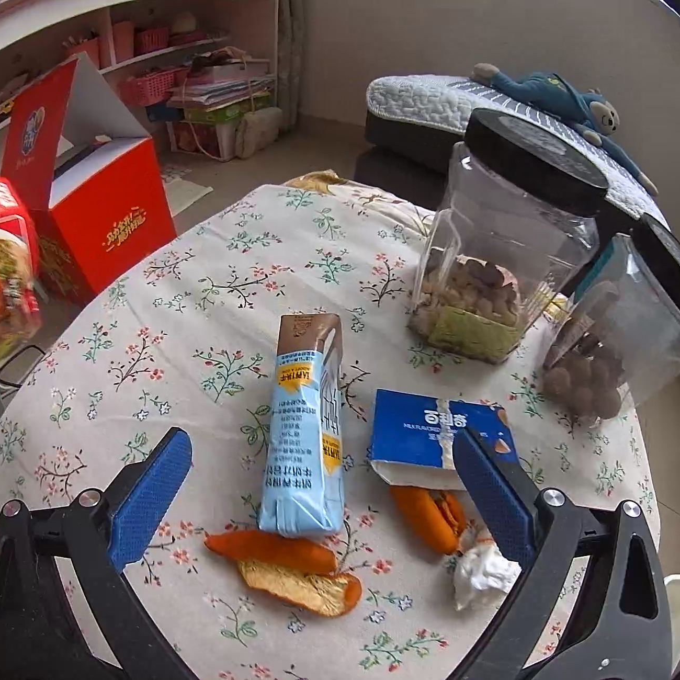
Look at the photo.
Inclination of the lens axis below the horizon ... 56 deg
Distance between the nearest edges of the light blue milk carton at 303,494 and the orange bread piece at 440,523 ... 3.0 centimetres
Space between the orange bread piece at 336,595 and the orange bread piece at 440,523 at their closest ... 4.4 centimetres
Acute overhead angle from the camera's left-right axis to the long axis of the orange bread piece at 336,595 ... 6 deg
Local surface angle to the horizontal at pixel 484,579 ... 59 deg
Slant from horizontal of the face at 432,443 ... 20 deg
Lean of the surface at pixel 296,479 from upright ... 85 deg
